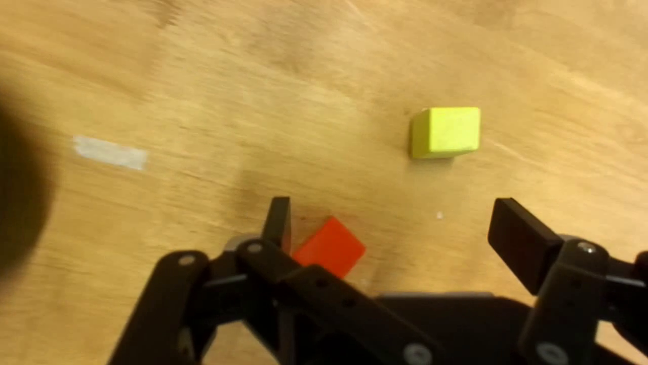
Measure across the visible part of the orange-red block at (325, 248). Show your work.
Actual size: about 3.4 cm
Edges: (312, 235), (349, 272)
Apparent size = sqrt((349 - 312)^2 + (272 - 235)^2) = 52 px
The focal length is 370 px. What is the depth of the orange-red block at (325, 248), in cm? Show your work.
Depth = focal length * actual size / apparent size = 370 * 3.4 / 52 = 24.2 cm
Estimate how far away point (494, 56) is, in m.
0.269
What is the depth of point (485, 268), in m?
0.281
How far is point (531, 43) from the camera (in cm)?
27.3
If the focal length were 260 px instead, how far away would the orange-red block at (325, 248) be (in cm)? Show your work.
Depth = focal length * actual size / apparent size = 260 * 3.4 / 52 = 17.0 cm
